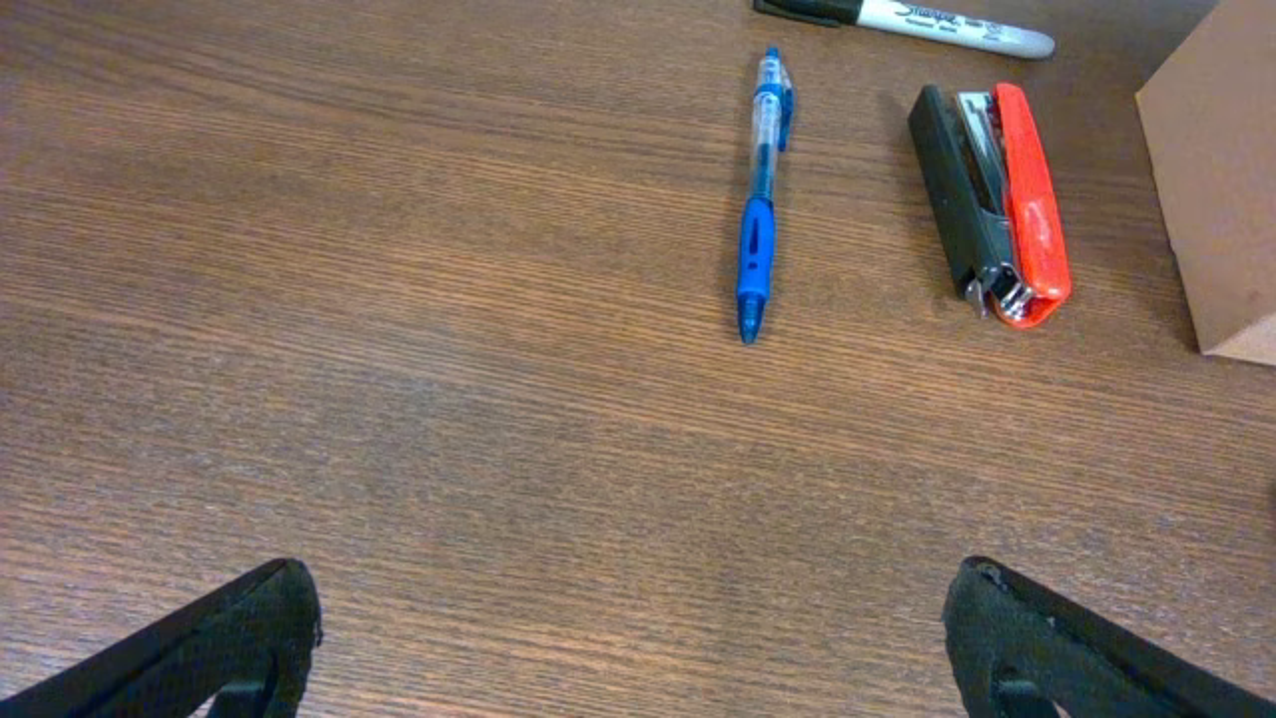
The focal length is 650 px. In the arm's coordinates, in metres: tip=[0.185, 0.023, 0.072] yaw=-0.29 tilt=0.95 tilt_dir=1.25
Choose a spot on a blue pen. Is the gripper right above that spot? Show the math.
Blue pen: at (772, 98)
Where the gripper would land: (622, 641)
Error right in the picture ≈ 0.056 m
Error up in the picture ≈ 0.197 m
Picture right, in the arm's axes = (cos(yaw), sin(yaw)) = (cos(-0.29), sin(-0.29)) = (0.958, -0.286)
Picture up, in the arm's axes = (-sin(yaw), cos(yaw)) = (0.286, 0.958)
Move = error right × picture right + error up × picture up = 0.056 × (0.958, -0.286) + 0.197 × (0.286, 0.958) = (0.110, 0.173) m
Goal = tip + move = (0.185, 0.023) + (0.110, 0.173) = (0.295, 0.196) m
Distance to move = √(0.110² + 0.173²) = 0.205 m
Lined up (within 0.02 m)? 0.205 ≥ 0.02, so no
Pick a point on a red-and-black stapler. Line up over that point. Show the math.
Red-and-black stapler: at (977, 140)
Where the gripper would land: (622, 641)
Error right in the picture ≈ 0.129 m
Error up in the picture ≈ 0.170 m
Picture right, in the arm's axes = (cos(yaw), sin(yaw)) = (cos(-0.29), sin(-0.29)) = (0.958, -0.286)
Picture up, in the arm's axes = (-sin(yaw), cos(yaw)) = (0.286, 0.958)
Move = error right × picture right + error up × picture up = 0.129 × (0.958, -0.286) + 0.170 × (0.286, 0.958) = (0.172, 0.126) m
Goal = tip + move = (0.185, 0.023) + (0.172, 0.126) = (0.357, 0.149) m
Distance to move = √(0.172² + 0.126²) = 0.213 m
Lined up to begin with (within 0.02 m)? 0.213 ≥ 0.02, so no
